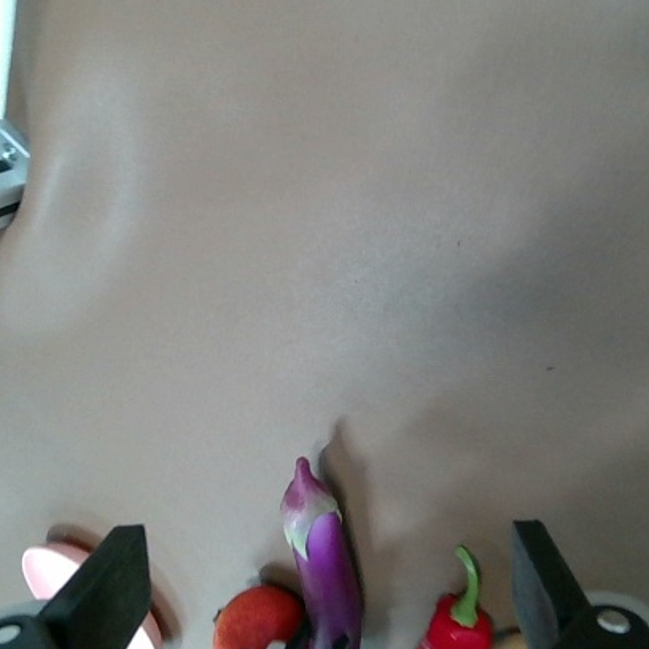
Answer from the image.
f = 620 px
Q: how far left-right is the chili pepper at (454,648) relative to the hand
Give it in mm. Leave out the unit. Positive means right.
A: 66
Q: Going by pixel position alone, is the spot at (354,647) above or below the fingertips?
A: below
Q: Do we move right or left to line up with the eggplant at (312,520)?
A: left
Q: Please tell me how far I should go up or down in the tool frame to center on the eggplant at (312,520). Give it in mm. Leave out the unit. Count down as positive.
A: 111
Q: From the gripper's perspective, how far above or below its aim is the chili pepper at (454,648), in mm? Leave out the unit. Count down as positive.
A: 182
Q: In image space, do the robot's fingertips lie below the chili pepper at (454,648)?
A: no
